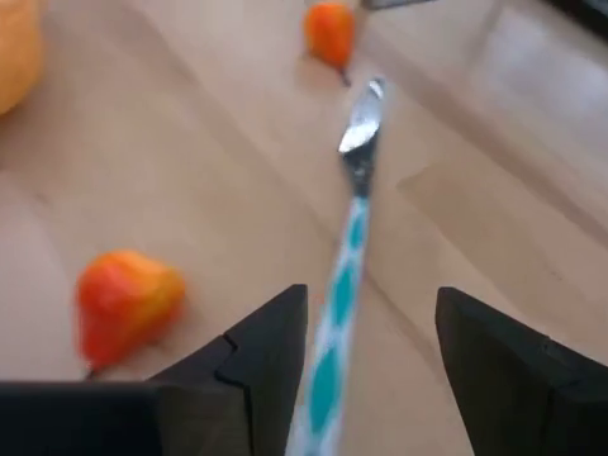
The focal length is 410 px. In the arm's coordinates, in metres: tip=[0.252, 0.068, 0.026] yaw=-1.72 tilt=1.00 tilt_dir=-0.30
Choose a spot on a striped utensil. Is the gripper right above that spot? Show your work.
Striped utensil: at (317, 417)
Where the gripper would land: (340, 359)
Offset right in the picture ≈ -0.007 m
Offset up in the picture ≈ -0.019 m
Picture right, in the arm's axes = (cos(yaw), sin(yaw)) = (cos(-1.72), sin(-1.72)) = (-0.149, -0.989)
Picture up, in the arm's axes = (-sin(yaw), cos(yaw)) = (0.989, -0.149)
Move = offset right × picture right + offset up × picture up = -0.007 × (-0.149, -0.989) + (-0.019) × (0.989, -0.149) = (-0.018, 0.010) m
Goal = tip + move = (0.252, 0.068) + (-0.018, 0.010) = (0.234, 0.078) m
Length of the move = √((-0.018)² + 0.010²) = 0.021 m
Lined up (within 0.02 m)? 0.021 ≥ 0.02, so no
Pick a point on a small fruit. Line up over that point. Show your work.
Small fruit: at (129, 286)
Where the gripper would land: (340, 359)
Offset right in the picture ≈ -0.068 m
Offset up in the picture ≈ 0.007 m
Picture right, in the arm's axes = (cos(yaw), sin(yaw)) = (cos(-1.72), sin(-1.72)) = (-0.149, -0.989)
Picture up, in the arm's axes = (-sin(yaw), cos(yaw)) = (0.989, -0.149)
Move = offset right × picture right + offset up × picture up = -0.068 × (-0.149, -0.989) + 0.007 × (0.989, -0.149) = (0.017, 0.066) m
Goal = tip + move = (0.252, 0.068) + (0.017, 0.066) = (0.269, 0.134) m
Length of the move = √(0.017² + 0.066²) = 0.068 m
Already lined up (within 0.02 m)? 0.068 ≥ 0.02, so no
